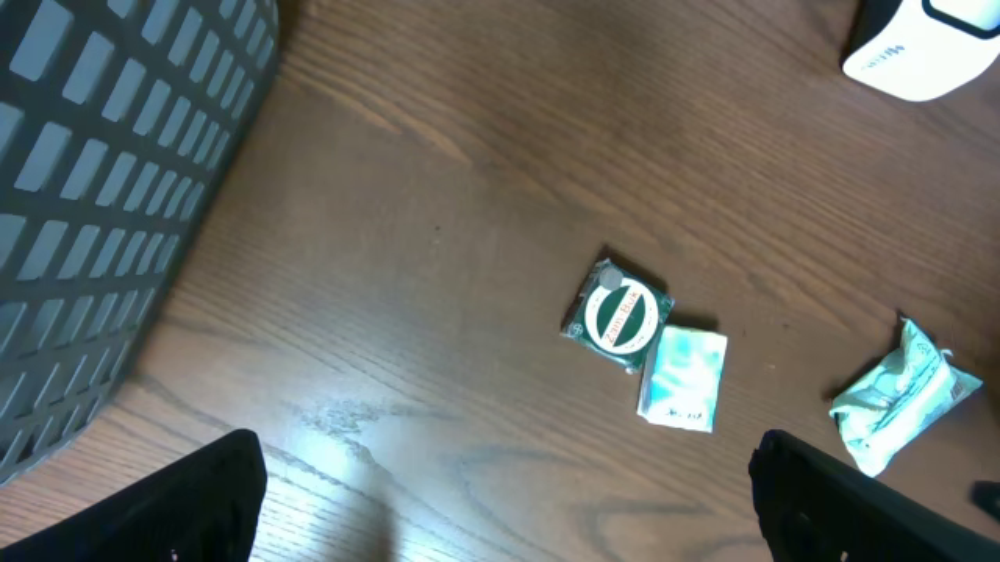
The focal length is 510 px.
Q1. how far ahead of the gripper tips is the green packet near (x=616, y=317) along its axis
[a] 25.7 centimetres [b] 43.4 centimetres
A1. a

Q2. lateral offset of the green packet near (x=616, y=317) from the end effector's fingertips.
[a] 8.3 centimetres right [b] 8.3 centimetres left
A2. a

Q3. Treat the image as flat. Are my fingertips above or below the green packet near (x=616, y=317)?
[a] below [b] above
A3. a

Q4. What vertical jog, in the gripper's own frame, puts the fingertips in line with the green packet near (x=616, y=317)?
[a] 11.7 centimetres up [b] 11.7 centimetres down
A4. b

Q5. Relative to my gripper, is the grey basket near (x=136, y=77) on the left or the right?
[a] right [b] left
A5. b

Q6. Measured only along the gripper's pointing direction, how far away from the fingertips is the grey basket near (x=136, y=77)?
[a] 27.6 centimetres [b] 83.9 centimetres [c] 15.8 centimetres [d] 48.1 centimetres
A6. c

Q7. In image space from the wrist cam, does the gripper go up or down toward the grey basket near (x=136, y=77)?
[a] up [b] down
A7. a

